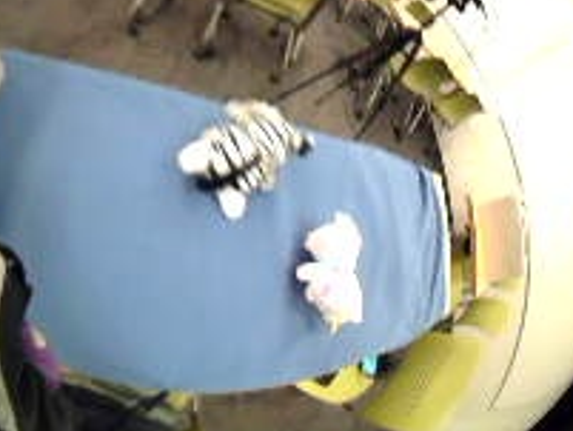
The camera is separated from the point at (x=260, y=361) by 29.4 centimetres.
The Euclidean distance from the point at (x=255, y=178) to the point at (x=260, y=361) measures 26.8 centimetres.
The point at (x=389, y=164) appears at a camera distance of 50.5 centimetres.
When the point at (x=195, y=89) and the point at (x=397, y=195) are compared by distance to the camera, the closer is the point at (x=397, y=195).
